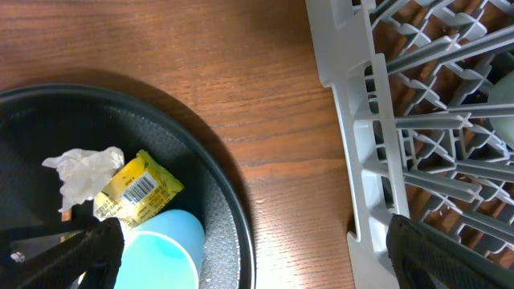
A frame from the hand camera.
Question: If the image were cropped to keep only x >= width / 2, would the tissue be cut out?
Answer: Yes.

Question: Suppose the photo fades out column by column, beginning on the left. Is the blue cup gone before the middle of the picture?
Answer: Yes.

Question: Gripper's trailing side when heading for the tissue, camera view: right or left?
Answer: Right.

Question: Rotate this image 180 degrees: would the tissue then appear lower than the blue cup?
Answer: Yes.

